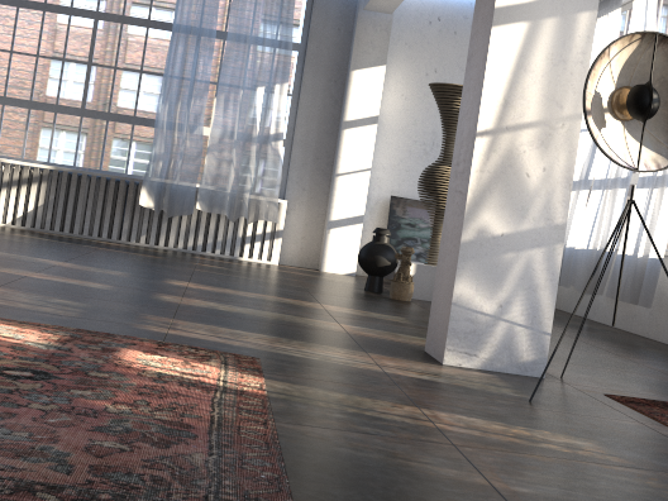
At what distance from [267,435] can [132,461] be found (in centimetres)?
68

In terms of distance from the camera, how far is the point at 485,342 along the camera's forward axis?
6298 millimetres

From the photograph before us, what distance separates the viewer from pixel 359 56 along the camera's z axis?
48.2ft

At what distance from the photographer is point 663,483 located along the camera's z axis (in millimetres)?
3788

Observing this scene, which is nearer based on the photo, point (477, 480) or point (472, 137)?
point (477, 480)

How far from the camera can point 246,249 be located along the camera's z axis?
48.2 feet

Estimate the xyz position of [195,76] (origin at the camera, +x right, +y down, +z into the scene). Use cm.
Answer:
(-183, -230, 1470)

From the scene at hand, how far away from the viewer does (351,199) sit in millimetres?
14772

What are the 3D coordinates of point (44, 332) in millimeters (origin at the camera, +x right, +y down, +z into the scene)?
(-1301, 366, 5045)

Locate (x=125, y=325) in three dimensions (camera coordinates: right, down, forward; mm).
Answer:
(-1096, 395, 5909)

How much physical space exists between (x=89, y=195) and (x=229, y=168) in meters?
1.88

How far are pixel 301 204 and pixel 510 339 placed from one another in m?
8.96

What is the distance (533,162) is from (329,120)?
8.97 metres

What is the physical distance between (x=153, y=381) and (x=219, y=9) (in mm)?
11251

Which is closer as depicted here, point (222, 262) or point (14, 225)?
point (222, 262)

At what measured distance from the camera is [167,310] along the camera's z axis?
6.98m

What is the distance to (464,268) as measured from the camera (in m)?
6.27

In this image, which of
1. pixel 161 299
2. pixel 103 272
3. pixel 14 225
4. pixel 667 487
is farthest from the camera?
pixel 14 225

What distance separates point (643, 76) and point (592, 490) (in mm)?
3061

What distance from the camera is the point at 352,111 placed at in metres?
14.7

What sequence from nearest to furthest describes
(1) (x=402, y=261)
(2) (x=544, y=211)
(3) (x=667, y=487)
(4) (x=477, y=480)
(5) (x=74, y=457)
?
(5) (x=74, y=457) < (4) (x=477, y=480) < (3) (x=667, y=487) < (2) (x=544, y=211) < (1) (x=402, y=261)

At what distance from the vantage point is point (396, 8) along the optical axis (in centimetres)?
1410

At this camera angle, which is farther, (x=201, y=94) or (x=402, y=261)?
(x=201, y=94)
